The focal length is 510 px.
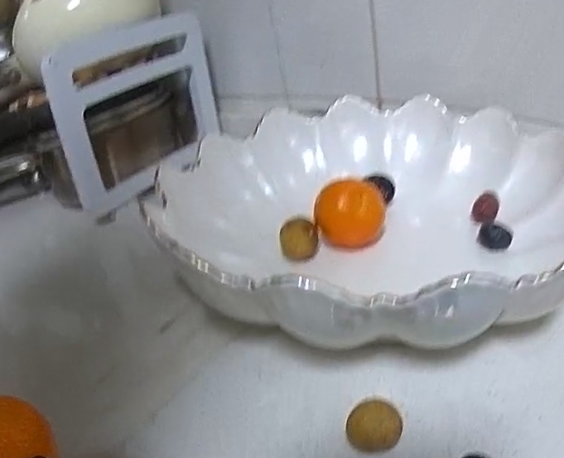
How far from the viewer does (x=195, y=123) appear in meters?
0.549

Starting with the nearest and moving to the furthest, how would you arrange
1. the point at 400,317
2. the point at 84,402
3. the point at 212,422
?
1. the point at 400,317
2. the point at 212,422
3. the point at 84,402

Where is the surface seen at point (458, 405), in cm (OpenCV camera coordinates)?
(8.0, 7.7, 21.0)

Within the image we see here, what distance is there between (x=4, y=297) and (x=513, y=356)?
15.11 inches

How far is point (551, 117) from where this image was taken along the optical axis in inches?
14.57

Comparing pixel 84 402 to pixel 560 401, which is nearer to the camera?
pixel 560 401

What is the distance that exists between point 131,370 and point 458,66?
0.344 m

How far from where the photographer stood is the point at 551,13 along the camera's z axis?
1.090 ft

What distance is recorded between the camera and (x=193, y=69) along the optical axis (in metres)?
0.518

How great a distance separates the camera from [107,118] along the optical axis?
466 millimetres

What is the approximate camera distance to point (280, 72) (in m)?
0.519

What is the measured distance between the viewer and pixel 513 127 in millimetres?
364

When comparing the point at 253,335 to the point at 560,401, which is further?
the point at 253,335

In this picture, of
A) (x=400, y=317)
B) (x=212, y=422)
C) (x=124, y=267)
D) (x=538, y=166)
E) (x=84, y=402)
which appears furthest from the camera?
(x=124, y=267)

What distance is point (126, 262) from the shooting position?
1.281 ft

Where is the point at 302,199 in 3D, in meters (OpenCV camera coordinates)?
(0.015, -0.023, 0.390)

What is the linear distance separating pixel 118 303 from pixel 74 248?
0.129m

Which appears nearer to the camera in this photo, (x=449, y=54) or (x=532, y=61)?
(x=532, y=61)

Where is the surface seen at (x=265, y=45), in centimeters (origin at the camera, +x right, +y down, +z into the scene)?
(-2.0, -19.5, 51.3)

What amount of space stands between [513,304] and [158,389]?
180 mm

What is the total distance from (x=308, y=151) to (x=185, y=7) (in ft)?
0.898

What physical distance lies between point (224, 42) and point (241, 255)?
316mm

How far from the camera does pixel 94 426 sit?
0.774ft
